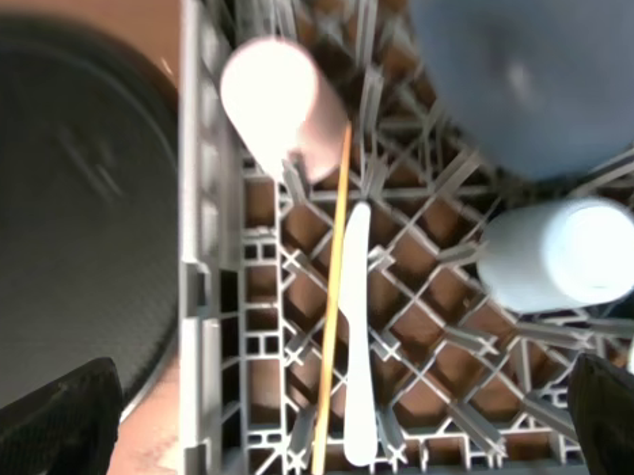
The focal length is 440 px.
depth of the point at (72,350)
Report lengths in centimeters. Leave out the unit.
33.4
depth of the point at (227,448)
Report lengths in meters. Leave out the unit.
0.312
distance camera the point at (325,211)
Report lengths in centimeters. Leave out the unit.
33.3
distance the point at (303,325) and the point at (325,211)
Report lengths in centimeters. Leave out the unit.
8.7
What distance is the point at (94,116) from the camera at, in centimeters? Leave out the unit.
35.8
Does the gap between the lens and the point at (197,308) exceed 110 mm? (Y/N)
Y
